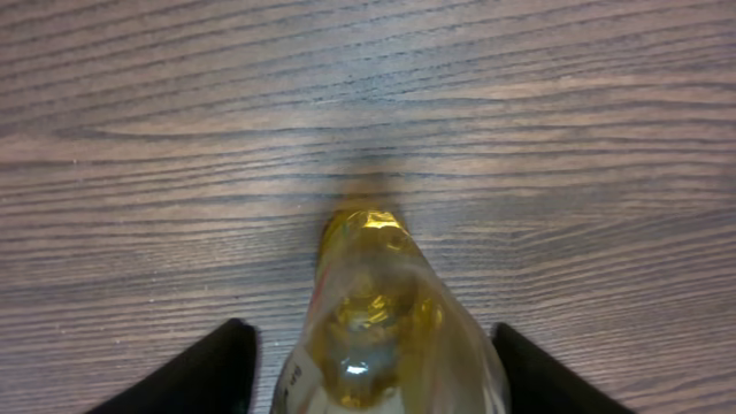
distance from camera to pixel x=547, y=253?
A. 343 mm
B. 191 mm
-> B
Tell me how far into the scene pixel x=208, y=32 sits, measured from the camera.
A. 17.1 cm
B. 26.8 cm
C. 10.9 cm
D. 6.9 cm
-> A
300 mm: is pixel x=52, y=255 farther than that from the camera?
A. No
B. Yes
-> A
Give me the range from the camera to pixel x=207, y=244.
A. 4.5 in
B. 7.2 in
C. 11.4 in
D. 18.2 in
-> B
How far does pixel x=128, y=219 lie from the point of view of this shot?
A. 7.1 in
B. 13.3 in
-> A
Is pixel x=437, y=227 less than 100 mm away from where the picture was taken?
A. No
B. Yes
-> A
